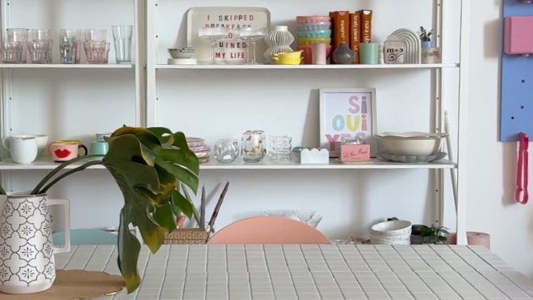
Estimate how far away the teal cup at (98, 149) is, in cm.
312.9
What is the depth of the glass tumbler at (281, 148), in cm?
329.5
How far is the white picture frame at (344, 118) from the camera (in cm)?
338.9
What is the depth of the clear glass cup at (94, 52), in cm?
312.3
